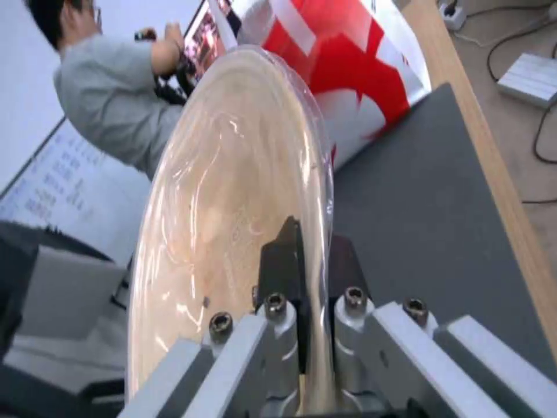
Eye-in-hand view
[request] How far back from the lens is point (50, 230)? [metres]
[reply] 1.5
[request] Estimate how far point (483, 282) lies from point (112, 270) in the physical scene. [metres]
[reply] 1.6
[request] depth of point (483, 282)
[metres]
[reply] 0.3
[request] Going by depth from the camera, is point (191, 266) the nearer one relative to point (10, 278)? Yes or no?
[reply] Yes
[request] Please tell me the depth of point (20, 96) as seen from the camera. [metres]
[reply] 2.3
